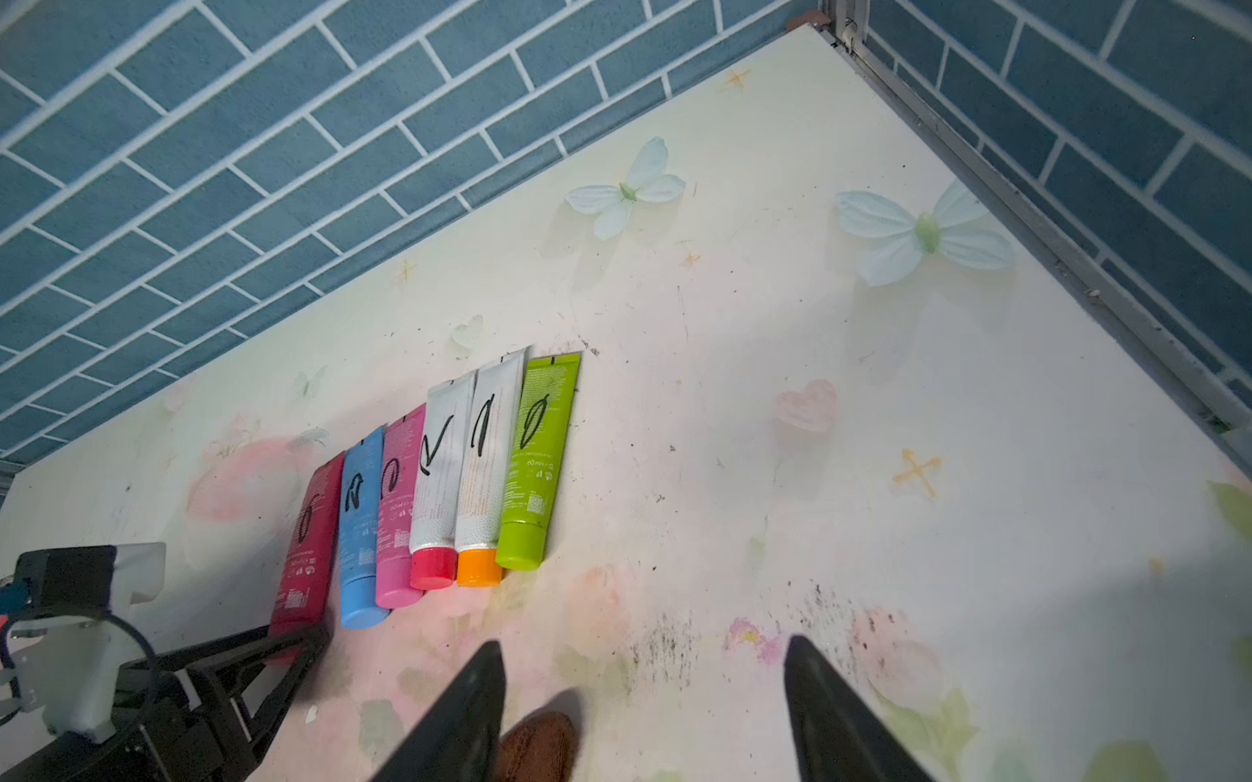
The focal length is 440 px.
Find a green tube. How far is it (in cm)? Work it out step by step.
Location: (538, 460)
Opposite edges: (516, 570), (555, 356)
Size in pixels = sqrt((555 - 516)^2 + (570 - 356)^2) = 218 px
True size: about 15.3 cm
Distance = focal length * true size / size in pixels = 440 * 15.3 / 218 = 30.9 cm
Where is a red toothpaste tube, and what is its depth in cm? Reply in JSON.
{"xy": [315, 535], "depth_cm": 35.1}
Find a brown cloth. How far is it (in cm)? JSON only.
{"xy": [538, 742], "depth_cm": 24.7}
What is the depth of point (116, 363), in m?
0.573
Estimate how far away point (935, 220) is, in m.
0.302
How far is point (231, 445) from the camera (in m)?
0.486
